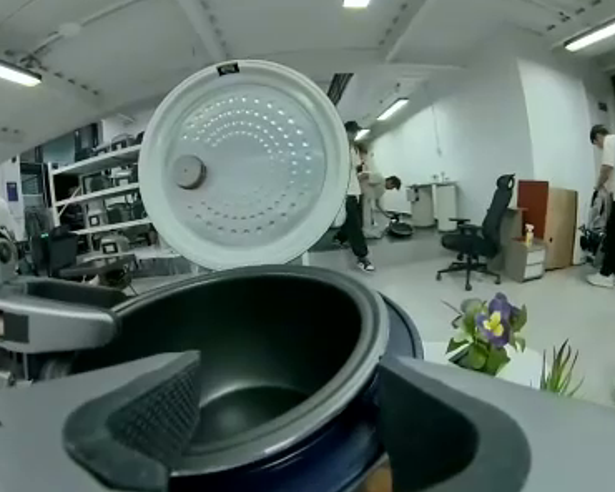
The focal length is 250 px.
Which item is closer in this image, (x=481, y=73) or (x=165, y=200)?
(x=165, y=200)

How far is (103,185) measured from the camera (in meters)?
2.606

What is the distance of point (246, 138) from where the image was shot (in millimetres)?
287

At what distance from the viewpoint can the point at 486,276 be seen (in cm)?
248.2

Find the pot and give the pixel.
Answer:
(256,354)

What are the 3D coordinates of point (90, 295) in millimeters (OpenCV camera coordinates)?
(-196, 47, 180)

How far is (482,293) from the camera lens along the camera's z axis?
2.152m

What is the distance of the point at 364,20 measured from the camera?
212.5 cm

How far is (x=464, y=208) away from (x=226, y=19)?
3.947 meters

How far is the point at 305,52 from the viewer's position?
8.857ft

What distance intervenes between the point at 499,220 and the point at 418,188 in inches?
82.61

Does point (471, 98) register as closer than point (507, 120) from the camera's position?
No

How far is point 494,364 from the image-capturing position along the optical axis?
0.257 meters

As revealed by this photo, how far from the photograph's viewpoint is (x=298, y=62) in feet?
8.965

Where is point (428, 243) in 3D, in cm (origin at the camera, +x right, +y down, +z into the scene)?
(164.3, -2.7, 328.6)

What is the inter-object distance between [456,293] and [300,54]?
10.775 ft

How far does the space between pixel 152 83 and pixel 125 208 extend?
172.1 cm

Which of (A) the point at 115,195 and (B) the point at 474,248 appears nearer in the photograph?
(B) the point at 474,248
